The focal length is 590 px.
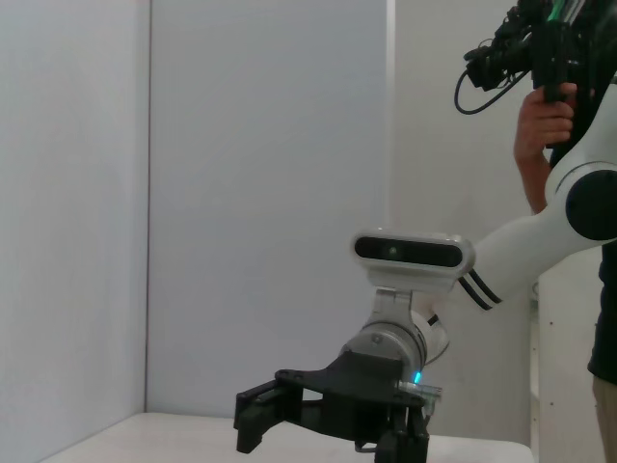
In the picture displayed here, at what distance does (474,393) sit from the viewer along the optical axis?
158.8 centimetres

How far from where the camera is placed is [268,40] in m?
0.88

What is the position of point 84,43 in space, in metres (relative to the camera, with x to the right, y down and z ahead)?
(-0.279, -0.244, 0.760)

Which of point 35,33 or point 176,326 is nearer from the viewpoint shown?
point 35,33

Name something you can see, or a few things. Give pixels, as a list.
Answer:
- person (570,107)

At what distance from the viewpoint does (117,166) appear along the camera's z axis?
2.748 ft

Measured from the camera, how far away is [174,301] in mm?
920

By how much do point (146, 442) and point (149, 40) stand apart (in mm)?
591

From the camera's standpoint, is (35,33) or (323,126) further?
(323,126)

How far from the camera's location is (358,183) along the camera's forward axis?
851 mm

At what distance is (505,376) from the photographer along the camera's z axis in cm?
157.5

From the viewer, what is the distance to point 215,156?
2.944 feet

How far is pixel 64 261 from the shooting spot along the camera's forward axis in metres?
0.73

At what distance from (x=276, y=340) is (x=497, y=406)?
94.1 centimetres

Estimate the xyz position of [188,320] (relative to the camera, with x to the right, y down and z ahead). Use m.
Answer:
(-0.177, 0.135, 0.917)

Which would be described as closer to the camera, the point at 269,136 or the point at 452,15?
the point at 269,136

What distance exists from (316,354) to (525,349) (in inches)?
35.92

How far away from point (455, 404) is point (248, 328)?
3.000 feet
